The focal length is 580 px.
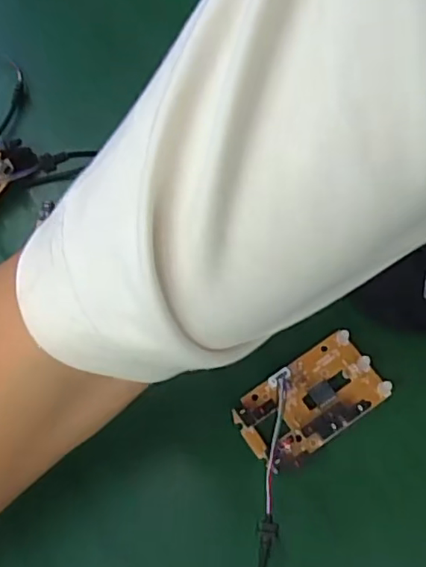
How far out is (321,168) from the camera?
142 mm

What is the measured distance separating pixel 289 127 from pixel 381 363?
0.686 feet

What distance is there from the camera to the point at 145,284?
16.6 centimetres

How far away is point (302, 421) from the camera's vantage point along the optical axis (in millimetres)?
309

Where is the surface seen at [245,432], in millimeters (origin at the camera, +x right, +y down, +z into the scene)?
(17, 80, 308)

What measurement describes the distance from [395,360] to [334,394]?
3.9cm

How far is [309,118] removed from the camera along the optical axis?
13.8 cm

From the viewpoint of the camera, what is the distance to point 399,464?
0.307 m

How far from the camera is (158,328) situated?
170 millimetres

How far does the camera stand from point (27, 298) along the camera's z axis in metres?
0.184

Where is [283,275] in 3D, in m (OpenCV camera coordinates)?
(0.020, -0.002, 0.164)

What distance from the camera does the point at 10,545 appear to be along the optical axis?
0.966ft

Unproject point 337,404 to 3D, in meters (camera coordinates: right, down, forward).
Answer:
(0.067, 0.065, 0.311)

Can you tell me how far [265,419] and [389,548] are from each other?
90 mm

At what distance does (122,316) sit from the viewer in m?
0.172
